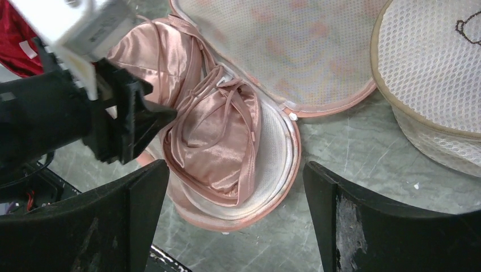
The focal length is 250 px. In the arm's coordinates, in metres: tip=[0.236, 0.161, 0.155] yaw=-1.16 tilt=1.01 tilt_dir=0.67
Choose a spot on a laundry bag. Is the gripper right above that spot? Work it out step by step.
Laundry bag: pixel (256, 64)
Going straight down, the gripper lands at: (283, 161)
Gap right in the image ≈ -0.039 m
Gap up in the image ≈ 0.120 m
Image right, in the arm's axes = (cos(yaw), sin(yaw)) = (cos(-1.16), sin(-1.16)) = (0.399, -0.917)
Image up, in the arm's axes = (-sin(yaw), cos(yaw)) = (0.917, 0.399)
Move = gap right × image right + gap up × image up = -0.039 × (0.399, -0.917) + 0.120 × (0.917, 0.399) = (0.094, 0.084) m
Goal = tip + move = (0.236, 0.161) + (0.094, 0.084) = (0.330, 0.245) m
Distance to move = √(0.094² + 0.084²) = 0.126 m
Lined up (within 0.02 m)? 0.126 ≥ 0.02, so no
